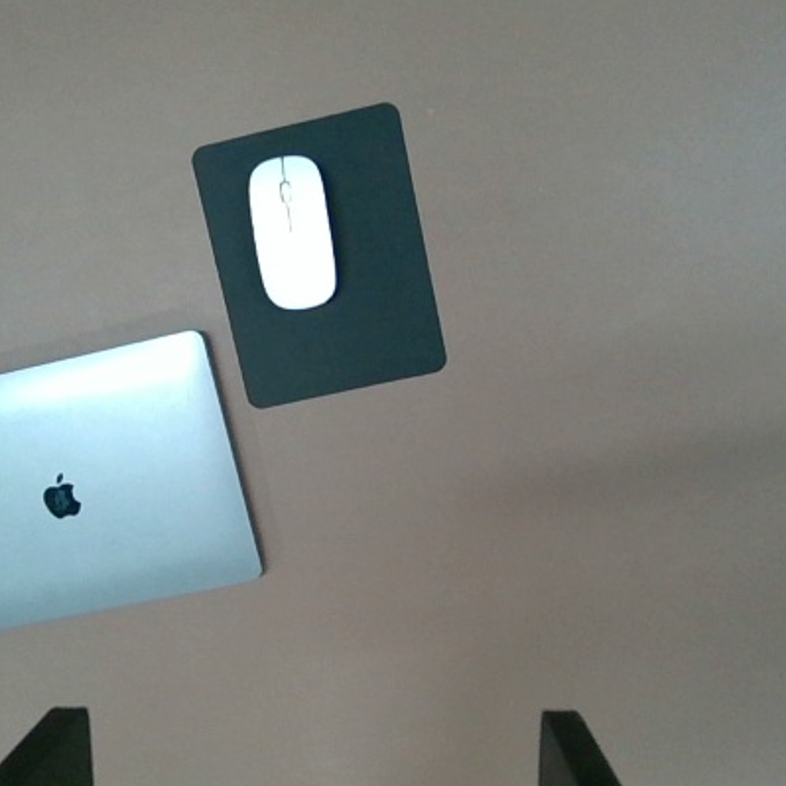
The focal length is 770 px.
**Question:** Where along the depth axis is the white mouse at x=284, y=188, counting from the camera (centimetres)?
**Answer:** 57.6 centimetres

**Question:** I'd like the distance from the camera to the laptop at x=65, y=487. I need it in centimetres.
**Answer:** 63.8 centimetres

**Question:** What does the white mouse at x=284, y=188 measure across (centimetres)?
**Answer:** 5.9 centimetres

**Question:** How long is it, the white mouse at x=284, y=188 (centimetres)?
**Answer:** 11.4 centimetres

